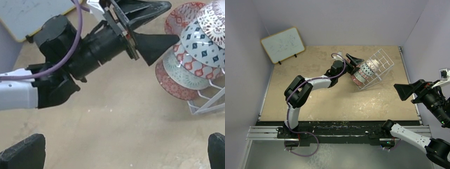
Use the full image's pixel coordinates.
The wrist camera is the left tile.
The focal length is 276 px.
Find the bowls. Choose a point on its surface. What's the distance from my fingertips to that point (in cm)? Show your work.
Where the fingertips would meet: pixel (126, 139), depth: about 15.0 cm
Bowls: pixel (200, 43), depth: about 48.3 cm
Forward = object depth - fingertip depth = 48.3 - 15.0 = 33.3 cm
Right of the fingertips: about 12.9 cm
Down from the fingertips: about -13.3 cm
Total distance = sqrt(forward^2 + right^2 + down^2) = sqrt(33.3^2 + 12.9^2 + (-13.3)^2) = 38.1 cm
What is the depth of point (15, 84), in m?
0.467
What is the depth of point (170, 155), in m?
0.608
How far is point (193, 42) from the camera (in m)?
0.492
